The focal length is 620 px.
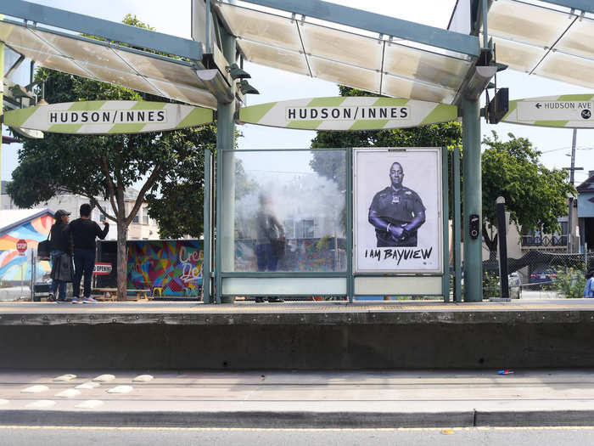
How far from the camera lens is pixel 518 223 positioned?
3741cm

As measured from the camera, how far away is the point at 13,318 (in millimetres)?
7559

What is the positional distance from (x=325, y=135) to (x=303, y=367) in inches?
804

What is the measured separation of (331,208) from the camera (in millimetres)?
8664

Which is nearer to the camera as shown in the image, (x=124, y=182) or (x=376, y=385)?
(x=376, y=385)

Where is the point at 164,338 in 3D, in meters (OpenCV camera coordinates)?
(-1.75, 1.52, 8.18)

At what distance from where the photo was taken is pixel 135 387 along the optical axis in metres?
7.13

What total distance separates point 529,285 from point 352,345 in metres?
16.2

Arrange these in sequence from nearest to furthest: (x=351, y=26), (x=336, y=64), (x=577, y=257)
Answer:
(x=351, y=26) < (x=336, y=64) < (x=577, y=257)

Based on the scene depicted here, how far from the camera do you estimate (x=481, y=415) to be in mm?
5738

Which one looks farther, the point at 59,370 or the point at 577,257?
the point at 577,257

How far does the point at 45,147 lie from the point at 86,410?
1831 cm

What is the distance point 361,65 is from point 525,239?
49.2 metres

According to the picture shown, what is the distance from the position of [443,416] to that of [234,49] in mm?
6510

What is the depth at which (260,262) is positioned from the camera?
8.64 m

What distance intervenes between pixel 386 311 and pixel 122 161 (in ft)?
55.4

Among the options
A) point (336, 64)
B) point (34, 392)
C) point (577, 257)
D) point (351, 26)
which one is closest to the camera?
point (34, 392)

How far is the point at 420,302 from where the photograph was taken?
8633 mm

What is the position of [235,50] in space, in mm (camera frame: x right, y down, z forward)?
(-981, -2747, 9875)

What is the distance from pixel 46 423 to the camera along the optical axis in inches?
233

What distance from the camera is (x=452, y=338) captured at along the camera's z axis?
7.96m

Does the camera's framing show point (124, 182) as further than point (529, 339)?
Yes

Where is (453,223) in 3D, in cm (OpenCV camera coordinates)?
(220, 0, 869)
